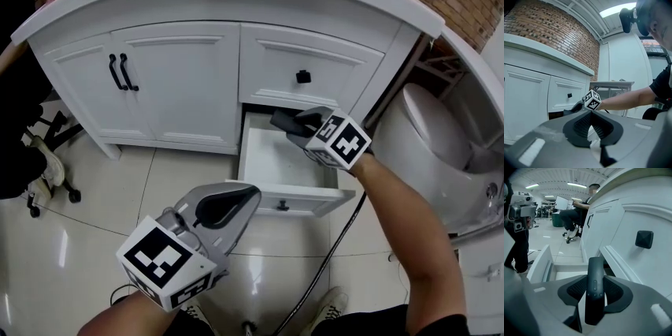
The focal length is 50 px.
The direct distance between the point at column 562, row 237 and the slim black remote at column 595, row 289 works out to 53.4 inches.
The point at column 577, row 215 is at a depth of 28.7 inches.
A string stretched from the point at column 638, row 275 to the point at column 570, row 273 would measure 10.4 inches.
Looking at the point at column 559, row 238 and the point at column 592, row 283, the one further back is the point at column 559, row 238.
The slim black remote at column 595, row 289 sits 3.7 inches from the camera.
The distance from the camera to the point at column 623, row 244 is 4.0 inches.
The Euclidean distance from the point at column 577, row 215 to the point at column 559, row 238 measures 29.3 inches.
